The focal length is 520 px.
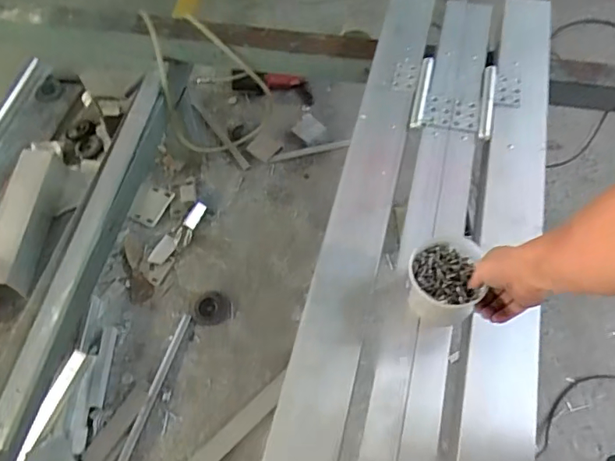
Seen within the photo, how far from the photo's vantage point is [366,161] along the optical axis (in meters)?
0.96

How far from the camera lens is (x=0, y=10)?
1.39 meters

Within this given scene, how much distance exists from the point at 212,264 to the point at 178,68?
55.3cm

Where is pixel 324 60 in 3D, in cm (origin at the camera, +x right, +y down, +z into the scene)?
(4.3, -42.9, 130.1)

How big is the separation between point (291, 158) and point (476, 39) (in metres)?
0.70

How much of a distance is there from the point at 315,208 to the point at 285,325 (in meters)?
0.40

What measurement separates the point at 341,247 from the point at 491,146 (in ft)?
1.17

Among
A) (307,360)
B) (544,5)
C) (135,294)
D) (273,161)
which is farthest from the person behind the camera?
(273,161)

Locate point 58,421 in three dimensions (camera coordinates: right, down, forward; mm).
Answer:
(-597, 460, 1260)

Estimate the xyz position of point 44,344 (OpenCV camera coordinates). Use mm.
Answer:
(-510, 222, 1018)

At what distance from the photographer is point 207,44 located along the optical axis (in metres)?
1.28

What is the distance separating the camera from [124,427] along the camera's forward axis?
1288 mm

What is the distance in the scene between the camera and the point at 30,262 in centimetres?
151.8

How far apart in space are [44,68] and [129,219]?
786mm

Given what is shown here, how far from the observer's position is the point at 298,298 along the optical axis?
1.46 meters

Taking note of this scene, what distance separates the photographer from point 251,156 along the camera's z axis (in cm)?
169.8

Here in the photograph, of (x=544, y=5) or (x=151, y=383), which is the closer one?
(x=544, y=5)

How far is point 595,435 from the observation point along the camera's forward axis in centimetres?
122.2

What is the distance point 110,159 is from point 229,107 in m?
0.71

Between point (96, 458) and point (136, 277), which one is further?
point (136, 277)

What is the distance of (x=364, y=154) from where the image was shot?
0.97 meters

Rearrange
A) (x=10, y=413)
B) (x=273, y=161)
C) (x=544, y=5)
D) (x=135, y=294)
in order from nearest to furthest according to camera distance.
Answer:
1. (x=10, y=413)
2. (x=544, y=5)
3. (x=135, y=294)
4. (x=273, y=161)

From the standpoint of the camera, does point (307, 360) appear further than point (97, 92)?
No
